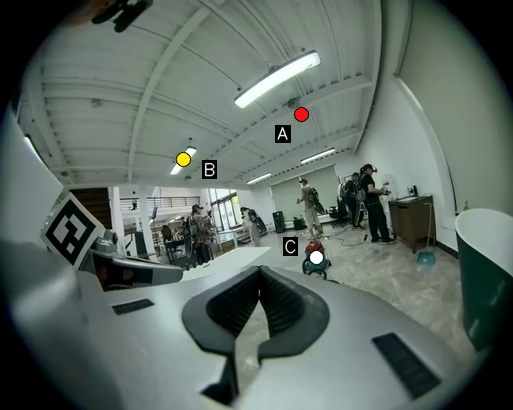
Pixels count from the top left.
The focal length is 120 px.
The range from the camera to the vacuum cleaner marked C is 173 cm.
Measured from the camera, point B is 240 cm away.
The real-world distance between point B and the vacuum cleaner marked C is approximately 329 cm.
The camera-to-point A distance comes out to 229 cm.
